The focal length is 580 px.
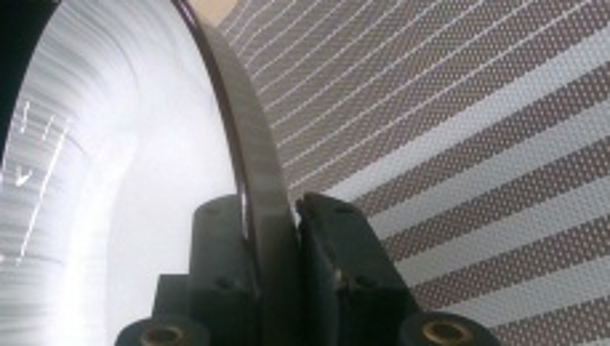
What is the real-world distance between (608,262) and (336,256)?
0.136 metres

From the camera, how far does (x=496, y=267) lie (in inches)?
8.35

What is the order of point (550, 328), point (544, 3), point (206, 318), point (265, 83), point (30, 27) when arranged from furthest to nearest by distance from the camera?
point (30, 27) > point (265, 83) > point (544, 3) > point (550, 328) > point (206, 318)

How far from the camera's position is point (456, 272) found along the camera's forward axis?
22.2 cm

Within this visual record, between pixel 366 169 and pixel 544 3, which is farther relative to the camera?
pixel 366 169

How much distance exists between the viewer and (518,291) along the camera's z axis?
205 mm

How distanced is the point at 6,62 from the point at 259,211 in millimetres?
1509

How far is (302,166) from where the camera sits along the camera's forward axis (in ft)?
0.971

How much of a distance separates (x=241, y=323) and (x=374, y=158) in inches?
7.63

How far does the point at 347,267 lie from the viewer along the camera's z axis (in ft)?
0.261

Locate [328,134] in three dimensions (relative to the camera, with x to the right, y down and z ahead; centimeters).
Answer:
(1.1, -1.8, 28.7)

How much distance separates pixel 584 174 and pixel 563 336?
52 millimetres

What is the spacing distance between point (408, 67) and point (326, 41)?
0.059 meters

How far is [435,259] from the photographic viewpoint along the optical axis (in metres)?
0.230

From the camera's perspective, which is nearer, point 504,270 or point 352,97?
point 504,270

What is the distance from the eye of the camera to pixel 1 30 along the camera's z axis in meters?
1.354

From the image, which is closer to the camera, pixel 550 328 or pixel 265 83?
pixel 550 328

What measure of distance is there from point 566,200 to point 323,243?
139 mm

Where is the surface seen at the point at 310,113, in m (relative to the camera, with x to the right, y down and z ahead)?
(0.002, -0.030, 0.299)

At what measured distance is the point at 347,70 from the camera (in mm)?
287

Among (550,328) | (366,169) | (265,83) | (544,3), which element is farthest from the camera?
(265,83)

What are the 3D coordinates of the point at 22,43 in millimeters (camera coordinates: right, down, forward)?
(-711, -329, 1389)

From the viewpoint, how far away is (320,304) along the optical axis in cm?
8.2
